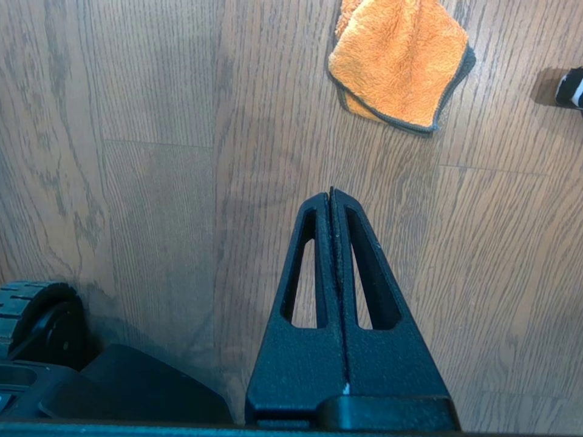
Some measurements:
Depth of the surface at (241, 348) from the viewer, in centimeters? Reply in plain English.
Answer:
The range from the camera to the surface at (241, 348) is 53.5 centimeters.
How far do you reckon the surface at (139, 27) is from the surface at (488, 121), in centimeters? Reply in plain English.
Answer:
As the crow flies, the surface at (139, 27) to the surface at (488, 121) is 38.4 centimeters.
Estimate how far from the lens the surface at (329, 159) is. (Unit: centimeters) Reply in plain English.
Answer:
The camera sees the surface at (329, 159) at a depth of 44.1 centimeters.
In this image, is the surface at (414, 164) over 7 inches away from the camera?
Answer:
Yep.
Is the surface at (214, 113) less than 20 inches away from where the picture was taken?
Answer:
Yep.
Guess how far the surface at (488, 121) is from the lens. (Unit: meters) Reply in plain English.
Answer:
The surface at (488, 121) appears at a camera distance of 0.420 meters.
